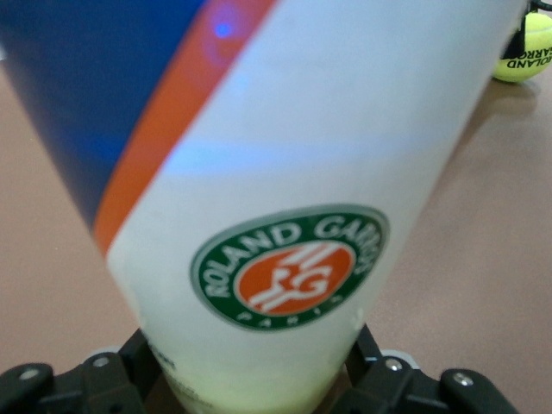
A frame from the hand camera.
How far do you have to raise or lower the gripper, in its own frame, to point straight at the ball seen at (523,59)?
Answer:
20.5cm up
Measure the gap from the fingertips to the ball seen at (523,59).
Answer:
39.4cm
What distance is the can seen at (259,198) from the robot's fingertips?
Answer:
12.5cm
